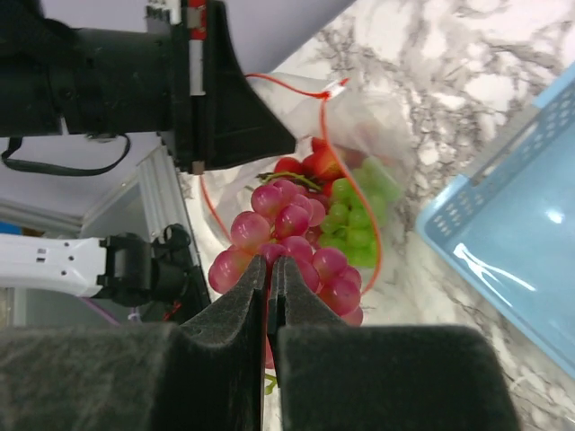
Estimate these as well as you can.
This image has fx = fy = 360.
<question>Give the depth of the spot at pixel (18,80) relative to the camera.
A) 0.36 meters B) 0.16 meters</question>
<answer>B)</answer>
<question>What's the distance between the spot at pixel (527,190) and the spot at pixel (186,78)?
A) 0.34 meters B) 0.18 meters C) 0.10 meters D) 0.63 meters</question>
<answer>A)</answer>
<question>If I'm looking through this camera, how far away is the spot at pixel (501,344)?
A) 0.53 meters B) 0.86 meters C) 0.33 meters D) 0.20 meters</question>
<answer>C)</answer>
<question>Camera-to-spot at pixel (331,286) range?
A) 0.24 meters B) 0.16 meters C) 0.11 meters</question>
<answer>B)</answer>
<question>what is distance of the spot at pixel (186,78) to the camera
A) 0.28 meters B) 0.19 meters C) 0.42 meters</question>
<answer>B)</answer>
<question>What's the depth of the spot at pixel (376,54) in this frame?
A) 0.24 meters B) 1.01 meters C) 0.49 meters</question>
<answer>C)</answer>
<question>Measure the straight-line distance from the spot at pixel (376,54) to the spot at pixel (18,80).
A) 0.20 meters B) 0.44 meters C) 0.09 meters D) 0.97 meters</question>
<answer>B)</answer>
